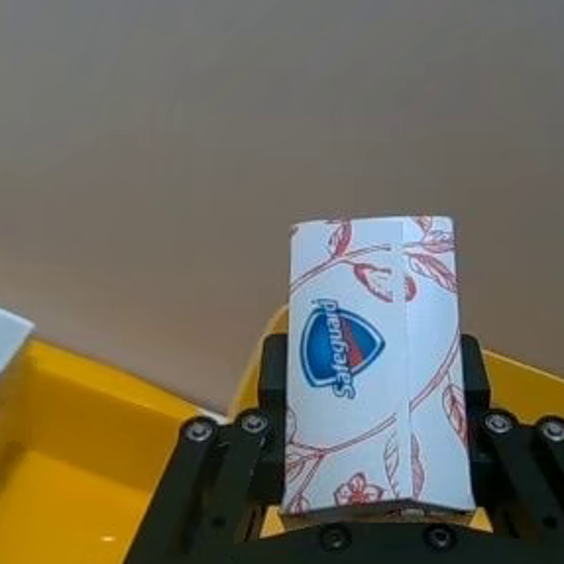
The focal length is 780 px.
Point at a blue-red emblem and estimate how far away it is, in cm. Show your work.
Pixel: (333, 348)
Edges: (314, 386), (355, 314)
Size in the image = sqrt((355 - 314)**2 + (386 - 314)**2) = 83 px
Actual size ~ 1.6 cm
Depth = focal length * actual size / size in the image = 780 * 1.6 / 83 = 15.0 cm
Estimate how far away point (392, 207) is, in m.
0.355
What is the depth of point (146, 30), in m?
0.330
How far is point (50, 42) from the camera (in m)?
0.344
